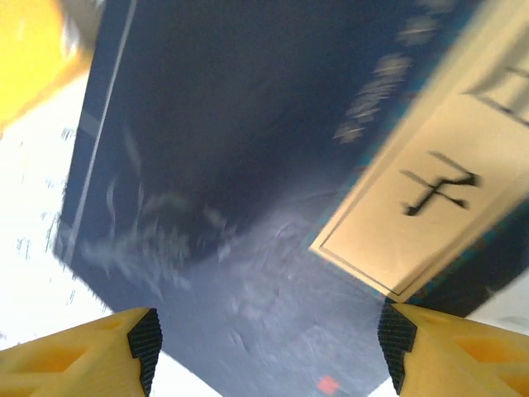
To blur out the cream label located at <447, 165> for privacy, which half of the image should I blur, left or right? right
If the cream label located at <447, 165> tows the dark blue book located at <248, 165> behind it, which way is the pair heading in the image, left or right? right
